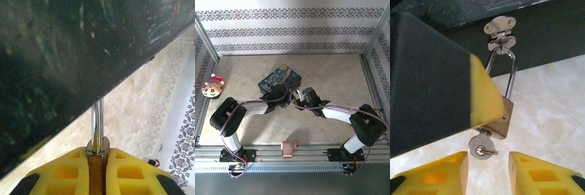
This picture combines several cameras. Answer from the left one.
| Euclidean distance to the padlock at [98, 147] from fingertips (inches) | 0.5 |
